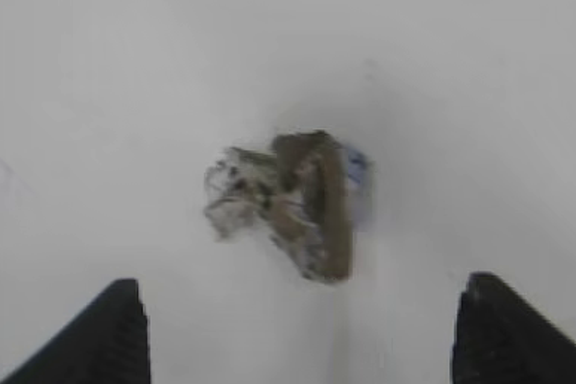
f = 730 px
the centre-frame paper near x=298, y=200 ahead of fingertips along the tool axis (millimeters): 48
